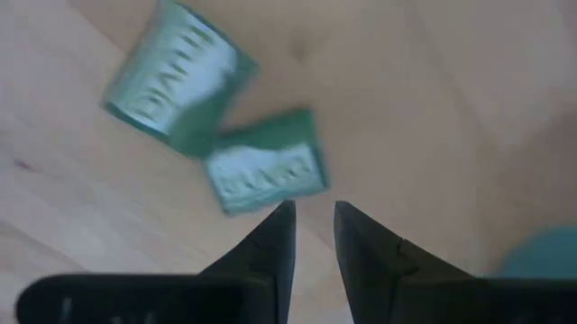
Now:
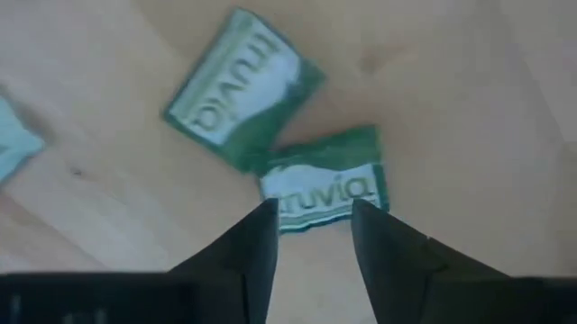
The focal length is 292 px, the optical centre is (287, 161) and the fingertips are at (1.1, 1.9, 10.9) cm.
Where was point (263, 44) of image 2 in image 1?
[197, 36]
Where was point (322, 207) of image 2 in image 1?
[264, 185]
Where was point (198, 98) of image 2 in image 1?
[137, 87]
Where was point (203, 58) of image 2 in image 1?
[138, 49]
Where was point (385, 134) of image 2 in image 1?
[319, 119]
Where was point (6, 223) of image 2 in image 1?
out of view
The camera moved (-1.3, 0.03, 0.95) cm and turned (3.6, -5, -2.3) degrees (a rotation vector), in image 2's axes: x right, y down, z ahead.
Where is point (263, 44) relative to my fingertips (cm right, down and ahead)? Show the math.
In image 1: (197, 36)
Lens distortion: small
Without the rotation = (197, 36) rotated by (-3.6, 5, 2.3) degrees = (231, 57)
Disparity in x = 231 - 263 = -32 px
Pixels from centre = 231 - 287 = -56 px
Depth = (focal length * move right - pixels from centre * move ahead) / disparity = (292 * (-1.3) - (-56) * 0.95) / (-32) = (-379.6 - (-53.2)) / (-32) = -326.4 / (-32) = 10.2 cm
Right of the camera = (x - centre x) * depth / focal length = (263 - 287) * 10.2 / 292 = -0.8 cm
Down from the camera = (y - centre y) * depth / focal length = (44 - 161) * 10.2 / 292 = -4.1 cm
From the fingertips = (right, down, depth) - fingertips = (-0.8, -4.1, 10.2) - (1.1, 1.9, 10.9) = (-1.9, -6.0, -0.7) cm
Would closing now pinch that exact spot? no
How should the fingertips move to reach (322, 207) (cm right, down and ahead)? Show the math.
In image 1: (264, 185)
Lens distortion: small
Without the rotation = (264, 185) rotated by (-3.6, 5, 2.3) degrees = (288, 203)
Disparity in x = 288 - 322 = -34 px
Pixels from centre = 288 - 287 = 1 px
Depth = (focal length * move right - pixels from centre * move ahead) / disparity = (292 * (-1.3) - 1 * 0.95) / (-34) = (-379.6 - 0.95) / (-34) = -380.55 / (-34) = 11.2 cm
Right of the camera = (x - centre x) * depth / focal length = (322 - 287) * 11.2 / 292 = 1.3 cm
Down from the camera = (y - centre y) * depth / focal length = (207 - 161) * 11.2 / 292 = 1.8 cm
From the fingertips = (right, down, depth) - fingertips = (1.3, 1.8, 11.2) - (1.1, 1.9, 10.9) = (0.2, -0.1, 0.3) cm
Would closing now pinch that exact spot? yes
